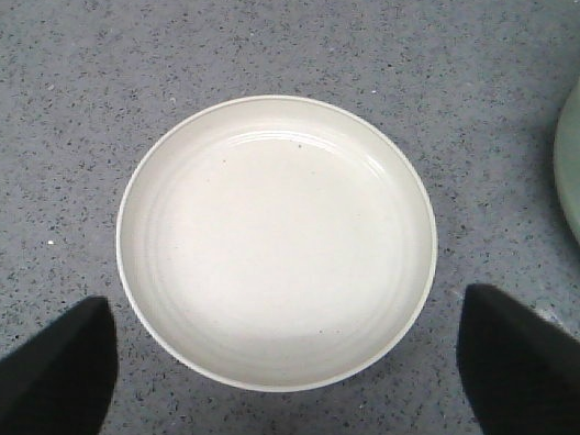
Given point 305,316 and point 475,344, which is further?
point 305,316

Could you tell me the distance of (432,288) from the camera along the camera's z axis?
348mm

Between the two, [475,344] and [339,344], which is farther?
[339,344]

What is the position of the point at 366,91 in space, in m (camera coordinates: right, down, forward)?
(0.058, -0.096, 0.414)

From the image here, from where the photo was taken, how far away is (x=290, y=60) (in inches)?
16.66

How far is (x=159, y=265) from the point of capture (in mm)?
332

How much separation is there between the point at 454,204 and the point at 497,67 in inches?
5.28

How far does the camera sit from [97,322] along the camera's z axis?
110 mm

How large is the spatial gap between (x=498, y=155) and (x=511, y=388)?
32.3cm

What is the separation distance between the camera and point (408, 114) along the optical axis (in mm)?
407

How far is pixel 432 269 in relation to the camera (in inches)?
12.76

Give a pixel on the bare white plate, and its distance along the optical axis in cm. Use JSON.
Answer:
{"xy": [278, 240], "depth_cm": 34.6}

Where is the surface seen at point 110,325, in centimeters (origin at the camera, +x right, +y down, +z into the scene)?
(-3.8, 2.3, 11.7)

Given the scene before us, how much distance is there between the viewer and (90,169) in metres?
0.373

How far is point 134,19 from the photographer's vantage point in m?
0.435

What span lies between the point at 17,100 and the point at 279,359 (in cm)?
26.6

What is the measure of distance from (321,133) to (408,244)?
9.7cm

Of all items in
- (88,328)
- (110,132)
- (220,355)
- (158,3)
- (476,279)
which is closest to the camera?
(88,328)
